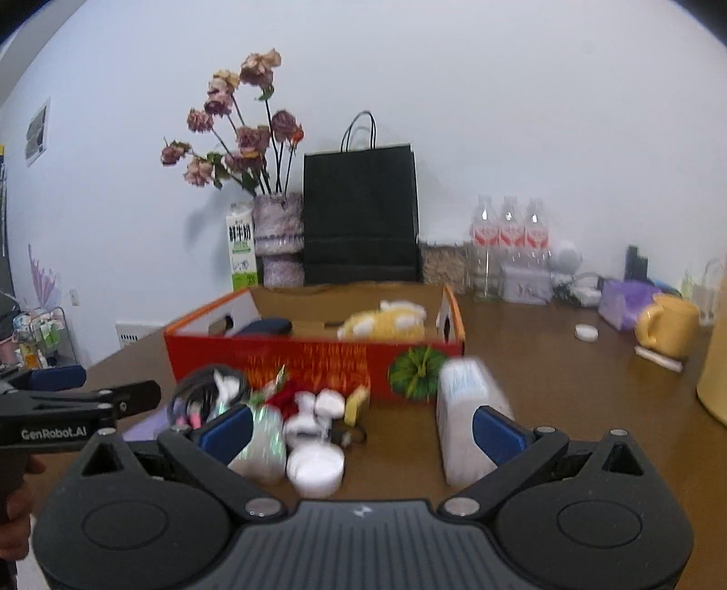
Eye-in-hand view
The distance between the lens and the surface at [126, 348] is 504 mm.
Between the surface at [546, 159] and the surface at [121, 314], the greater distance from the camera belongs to the surface at [121, 314].
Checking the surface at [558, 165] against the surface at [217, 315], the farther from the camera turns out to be the surface at [558, 165].
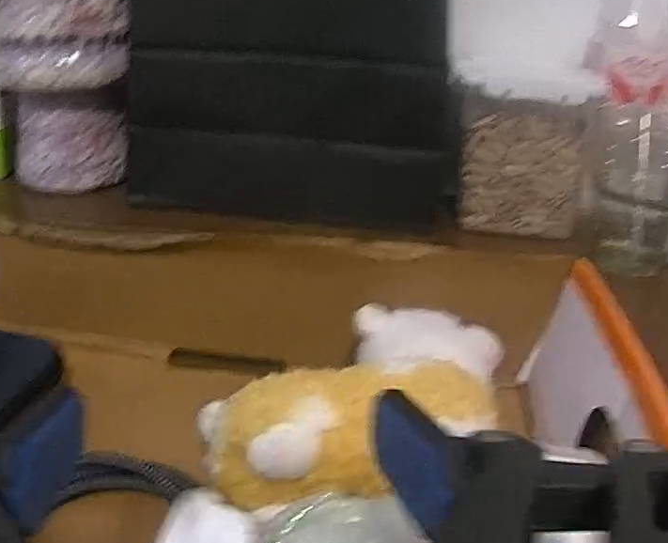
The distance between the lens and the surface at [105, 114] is 580 mm.
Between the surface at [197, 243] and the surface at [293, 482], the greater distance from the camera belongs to the surface at [197, 243].
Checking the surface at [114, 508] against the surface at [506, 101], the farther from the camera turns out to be the surface at [506, 101].
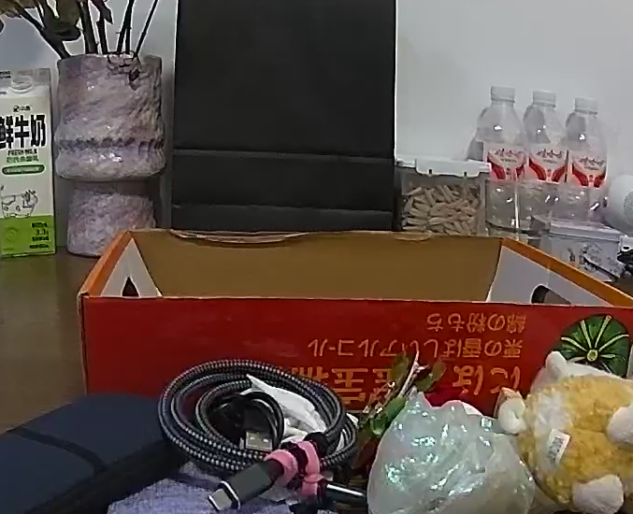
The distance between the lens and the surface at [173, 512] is 254 mm.
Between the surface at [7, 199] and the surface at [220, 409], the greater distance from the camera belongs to the surface at [7, 199].
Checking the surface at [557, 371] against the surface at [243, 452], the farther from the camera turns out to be the surface at [557, 371].
